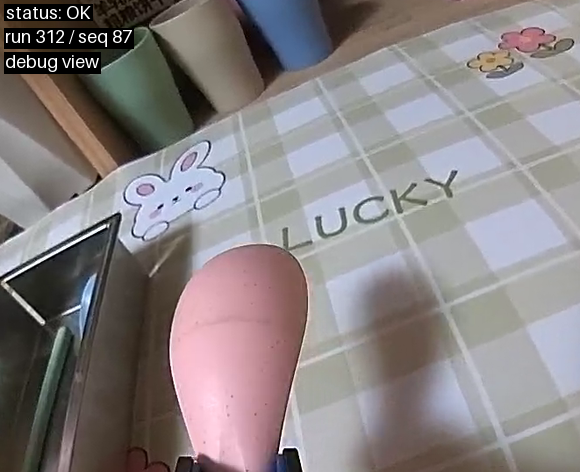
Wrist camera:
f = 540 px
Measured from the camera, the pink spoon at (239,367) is 0.121 m away.
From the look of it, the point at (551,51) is 0.314 m from the camera.
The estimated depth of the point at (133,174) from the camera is 0.413 m.
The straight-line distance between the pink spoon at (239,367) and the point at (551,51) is 0.309 m.
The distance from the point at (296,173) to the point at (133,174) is 0.158 m.
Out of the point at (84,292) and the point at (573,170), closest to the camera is the point at (573,170).
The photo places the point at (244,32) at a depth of 0.487 m.
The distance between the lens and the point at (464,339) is 0.186 m.
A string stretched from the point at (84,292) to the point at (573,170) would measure 0.258 m.
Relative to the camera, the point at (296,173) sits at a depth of 0.316 m.
